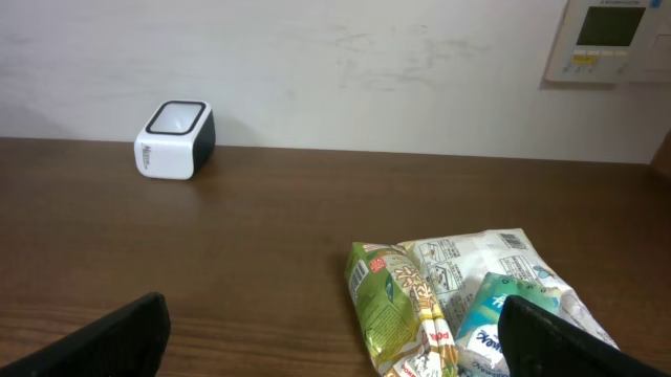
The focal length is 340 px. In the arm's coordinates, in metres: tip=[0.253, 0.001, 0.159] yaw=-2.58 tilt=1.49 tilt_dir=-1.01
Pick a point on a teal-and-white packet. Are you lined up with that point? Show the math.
Teal-and-white packet: at (482, 325)
Where the gripper would land if lowered vertically: below the picture
Gap right in the picture: about 0.101 m
Gap up in the picture: about 0.086 m
Picture right, in the arm's axes = (cos(yaw), sin(yaw)) = (cos(-2.58), sin(-2.58)) = (-0.846, -0.533)
Picture up, in the arm's axes = (-sin(yaw), cos(yaw)) = (0.533, -0.846)
Move = gap right * picture right + gap up * picture up = 0.101 * (-0.846, -0.533) + 0.086 * (0.533, -0.846) = (-0.040, -0.127) m
New position = tip + move = (0.253, 0.001) + (-0.040, -0.127) = (0.213, -0.126) m
Length of the move = sqrt((-0.040)^2 + (-0.127)^2) = 0.133 m
Lined up (within 0.02 m)? 0.133 >= 0.02, so no
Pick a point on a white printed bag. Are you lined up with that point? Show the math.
White printed bag: at (473, 261)
Where the gripper would land if lowered vertically: below the picture
Gap right in the picture: about 0.125 m
Gap up in the picture: about 0.166 m
Picture right, in the arm's axes = (cos(yaw), sin(yaw)) = (cos(-2.58), sin(-2.58)) = (-0.846, -0.533)
Picture up, in the arm's axes = (-sin(yaw), cos(yaw)) = (0.533, -0.846)
Move = gap right * picture right + gap up * picture up = 0.125 * (-0.846, -0.533) + 0.166 * (0.533, -0.846) = (-0.017, -0.207) m
New position = tip + move = (0.253, 0.001) + (-0.017, -0.207) = (0.236, -0.206) m
Length of the move = sqrt((-0.017)^2 + (-0.207)^2) = 0.208 m
Lined up (within 0.02 m)? 0.208 >= 0.02, so no
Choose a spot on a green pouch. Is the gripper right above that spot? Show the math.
Green pouch: at (395, 304)
Where the gripper would land if lowered vertically: below the picture
Gap right in the picture: about 0.050 m
Gap up in the picture: about 0.115 m
Picture right, in the arm's axes = (cos(yaw), sin(yaw)) = (cos(-2.58), sin(-2.58)) = (-0.846, -0.533)
Picture up, in the arm's axes = (-sin(yaw), cos(yaw)) = (0.533, -0.846)
Move = gap right * picture right + gap up * picture up = 0.050 * (-0.846, -0.533) + 0.115 * (0.533, -0.846) = (0.019, -0.124) m
New position = tip + move = (0.253, 0.001) + (0.019, -0.124) = (0.272, -0.123) m
Length of the move = sqrt(0.019^2 + (-0.124)^2) = 0.125 m
Lined up (within 0.02 m)? 0.125 >= 0.02, so no
